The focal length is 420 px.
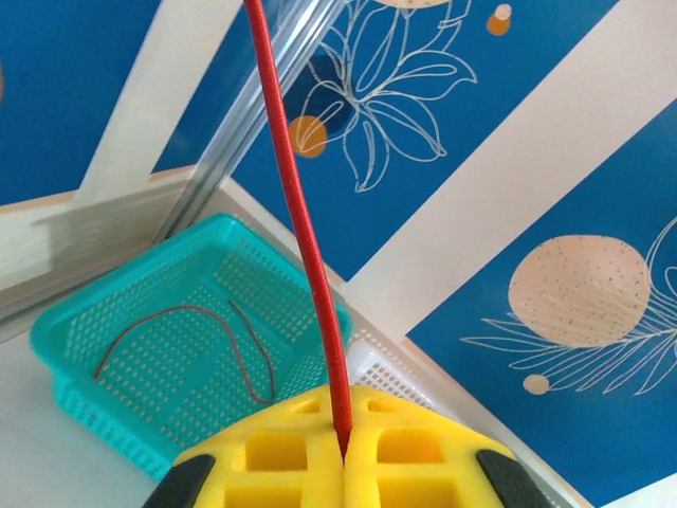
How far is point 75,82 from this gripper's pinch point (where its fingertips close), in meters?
0.359

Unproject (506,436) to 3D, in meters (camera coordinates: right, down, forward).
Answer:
(0.269, 0.294, 0.664)

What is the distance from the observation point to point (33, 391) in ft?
1.290

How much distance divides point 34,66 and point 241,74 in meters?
0.277

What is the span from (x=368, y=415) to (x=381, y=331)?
0.603m

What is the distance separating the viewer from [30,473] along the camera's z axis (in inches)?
13.77

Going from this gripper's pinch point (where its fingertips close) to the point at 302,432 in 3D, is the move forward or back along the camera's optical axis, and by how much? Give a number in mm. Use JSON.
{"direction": "back", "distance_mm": 21}

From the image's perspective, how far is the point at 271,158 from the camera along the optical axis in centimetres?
62.9

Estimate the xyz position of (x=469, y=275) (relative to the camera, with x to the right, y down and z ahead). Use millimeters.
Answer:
(187, 32, 598)

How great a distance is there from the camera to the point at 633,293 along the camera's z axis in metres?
0.542

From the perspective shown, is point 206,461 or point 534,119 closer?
point 206,461

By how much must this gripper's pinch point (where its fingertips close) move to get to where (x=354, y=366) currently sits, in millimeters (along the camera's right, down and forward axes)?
(21, 127, 502)

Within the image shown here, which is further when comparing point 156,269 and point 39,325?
point 156,269

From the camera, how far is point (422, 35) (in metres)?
0.517

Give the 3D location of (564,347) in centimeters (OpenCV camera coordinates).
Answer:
(32.2, 13.5, 59.1)

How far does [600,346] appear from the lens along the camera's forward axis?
1.889ft

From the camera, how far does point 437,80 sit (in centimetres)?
52.9

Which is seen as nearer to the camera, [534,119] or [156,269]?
[156,269]

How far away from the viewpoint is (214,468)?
0.205 ft

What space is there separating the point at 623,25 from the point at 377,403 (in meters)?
0.562

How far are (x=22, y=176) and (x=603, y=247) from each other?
2.112ft

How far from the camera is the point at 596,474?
0.639 metres

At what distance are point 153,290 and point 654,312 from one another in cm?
64.2

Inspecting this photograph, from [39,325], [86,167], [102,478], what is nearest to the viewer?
[39,325]

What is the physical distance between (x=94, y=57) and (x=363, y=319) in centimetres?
49.1

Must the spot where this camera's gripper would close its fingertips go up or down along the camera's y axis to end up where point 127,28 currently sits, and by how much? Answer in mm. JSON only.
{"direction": "up", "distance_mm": 215}

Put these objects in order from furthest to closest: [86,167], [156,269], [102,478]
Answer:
[156,269] → [86,167] → [102,478]
